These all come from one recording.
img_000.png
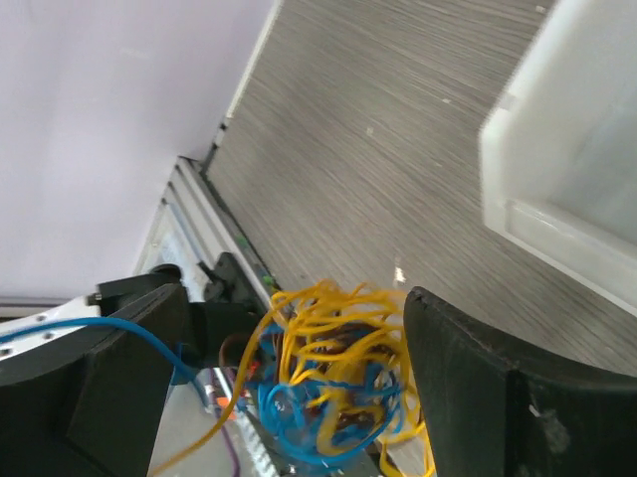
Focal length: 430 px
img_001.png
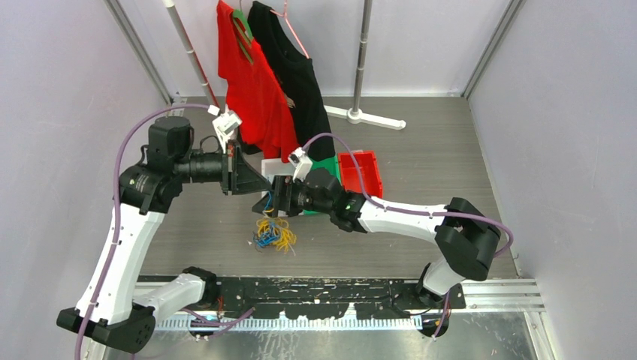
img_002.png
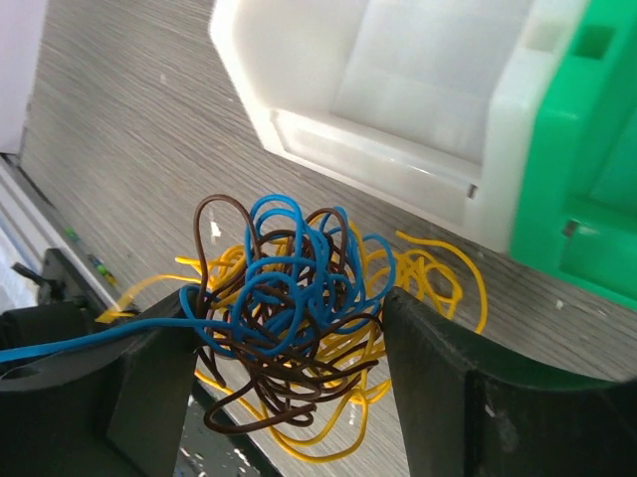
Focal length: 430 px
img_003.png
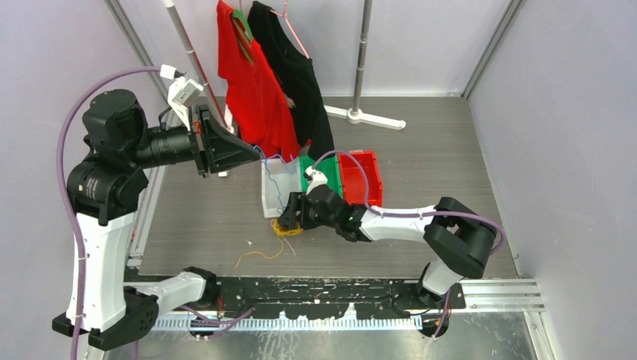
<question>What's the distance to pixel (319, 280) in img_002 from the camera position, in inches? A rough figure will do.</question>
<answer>5</answer>
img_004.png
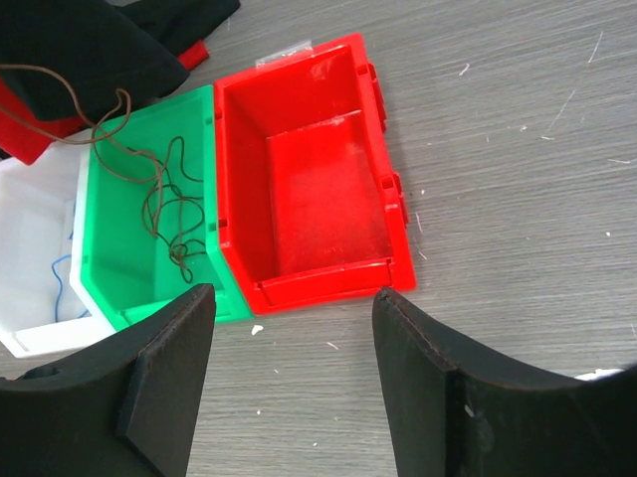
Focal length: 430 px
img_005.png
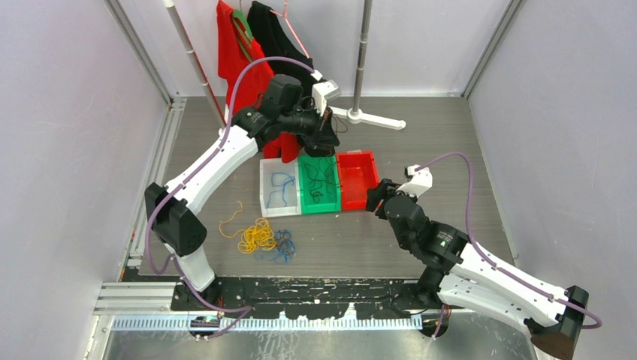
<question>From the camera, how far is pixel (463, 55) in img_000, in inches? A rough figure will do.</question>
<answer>12</answer>
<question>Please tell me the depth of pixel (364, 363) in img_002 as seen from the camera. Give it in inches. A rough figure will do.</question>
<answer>5</answer>
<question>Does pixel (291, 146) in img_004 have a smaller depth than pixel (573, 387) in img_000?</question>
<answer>No</answer>
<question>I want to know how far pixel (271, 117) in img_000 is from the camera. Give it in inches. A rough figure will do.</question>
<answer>18</answer>
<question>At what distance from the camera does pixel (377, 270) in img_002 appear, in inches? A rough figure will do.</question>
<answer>8</answer>
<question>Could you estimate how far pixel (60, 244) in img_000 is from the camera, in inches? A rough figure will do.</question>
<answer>24</answer>
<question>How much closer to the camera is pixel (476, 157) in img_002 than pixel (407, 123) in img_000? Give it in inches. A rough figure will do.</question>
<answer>6</answer>
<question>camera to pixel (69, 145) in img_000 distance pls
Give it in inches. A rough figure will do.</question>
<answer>21</answer>
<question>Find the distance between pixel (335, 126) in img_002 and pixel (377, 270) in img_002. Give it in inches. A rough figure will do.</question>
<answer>3</answer>
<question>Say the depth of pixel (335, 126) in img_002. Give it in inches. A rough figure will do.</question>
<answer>7</answer>
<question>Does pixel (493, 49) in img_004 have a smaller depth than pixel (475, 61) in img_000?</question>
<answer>No</answer>
